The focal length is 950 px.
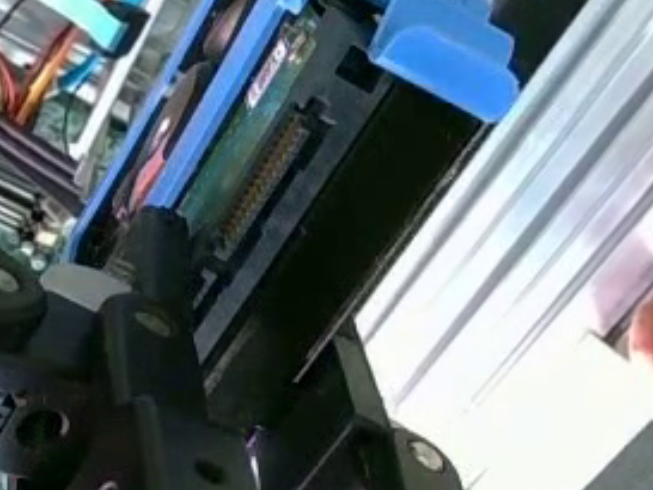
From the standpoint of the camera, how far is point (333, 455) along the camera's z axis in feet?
0.433

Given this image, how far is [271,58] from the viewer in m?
0.145

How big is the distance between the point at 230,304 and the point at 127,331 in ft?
0.102

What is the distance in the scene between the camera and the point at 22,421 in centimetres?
10.7

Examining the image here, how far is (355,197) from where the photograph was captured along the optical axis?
135mm

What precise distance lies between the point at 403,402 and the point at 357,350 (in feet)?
1.333

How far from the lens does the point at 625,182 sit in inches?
19.91

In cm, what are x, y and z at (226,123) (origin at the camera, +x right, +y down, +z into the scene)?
(-1.6, -1.9, 15.2)

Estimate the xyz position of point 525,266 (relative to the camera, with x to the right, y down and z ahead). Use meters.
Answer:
(0.101, 0.013, 0.519)

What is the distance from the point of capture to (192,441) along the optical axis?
9.2 cm

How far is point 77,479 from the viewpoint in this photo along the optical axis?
101 millimetres

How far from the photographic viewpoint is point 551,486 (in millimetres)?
582

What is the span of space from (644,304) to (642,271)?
0.058ft

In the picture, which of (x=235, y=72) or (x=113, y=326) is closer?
(x=113, y=326)

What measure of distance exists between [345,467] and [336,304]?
0.028m

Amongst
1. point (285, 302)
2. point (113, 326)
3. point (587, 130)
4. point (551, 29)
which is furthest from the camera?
point (587, 130)

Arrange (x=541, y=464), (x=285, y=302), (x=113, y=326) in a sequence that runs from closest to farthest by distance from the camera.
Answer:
(x=113, y=326) → (x=285, y=302) → (x=541, y=464)

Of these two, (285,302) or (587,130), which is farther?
(587,130)

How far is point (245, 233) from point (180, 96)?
0.126 ft

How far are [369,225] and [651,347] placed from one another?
1.348 feet

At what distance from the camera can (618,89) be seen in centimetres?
48.4

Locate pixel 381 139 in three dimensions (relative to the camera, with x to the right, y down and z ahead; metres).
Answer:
(0.007, -0.014, 0.132)
